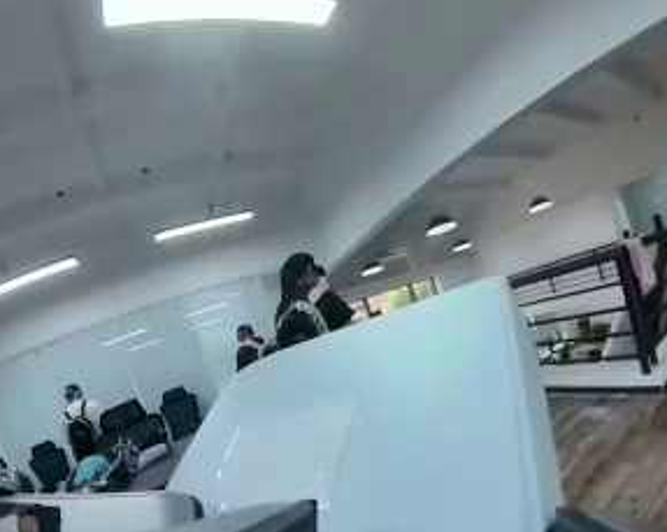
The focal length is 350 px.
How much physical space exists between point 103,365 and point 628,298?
5924 mm

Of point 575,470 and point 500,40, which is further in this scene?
point 500,40

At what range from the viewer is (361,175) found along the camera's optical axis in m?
4.341

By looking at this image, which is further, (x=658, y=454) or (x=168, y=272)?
(x=168, y=272)

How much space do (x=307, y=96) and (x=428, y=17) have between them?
154.1 centimetres

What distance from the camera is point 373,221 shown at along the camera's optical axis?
4297 millimetres

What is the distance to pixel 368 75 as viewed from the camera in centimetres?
367.0

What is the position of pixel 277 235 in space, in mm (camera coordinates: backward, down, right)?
(-5639, -471, -866)

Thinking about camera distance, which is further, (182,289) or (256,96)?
(182,289)

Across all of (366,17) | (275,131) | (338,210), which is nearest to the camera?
(366,17)

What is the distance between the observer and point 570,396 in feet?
6.701

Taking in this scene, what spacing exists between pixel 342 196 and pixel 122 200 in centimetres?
285.7

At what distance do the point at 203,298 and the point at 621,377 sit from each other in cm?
509.8

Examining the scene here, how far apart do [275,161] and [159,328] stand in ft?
9.109

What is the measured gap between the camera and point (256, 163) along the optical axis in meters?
4.877

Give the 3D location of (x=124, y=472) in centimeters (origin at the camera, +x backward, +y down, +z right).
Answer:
(-169.0, 106.0, -122.3)

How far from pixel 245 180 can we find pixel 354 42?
246.3 cm

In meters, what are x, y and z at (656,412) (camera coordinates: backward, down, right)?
(-1.312, 0.779, 1.794)

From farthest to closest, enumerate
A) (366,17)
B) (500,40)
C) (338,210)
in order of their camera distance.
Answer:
(338,210), (366,17), (500,40)

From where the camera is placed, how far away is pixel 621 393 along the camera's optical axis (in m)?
1.710

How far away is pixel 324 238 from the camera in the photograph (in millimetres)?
5650

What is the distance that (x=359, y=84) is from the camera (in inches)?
150.28

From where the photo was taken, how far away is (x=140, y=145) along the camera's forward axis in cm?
383.8
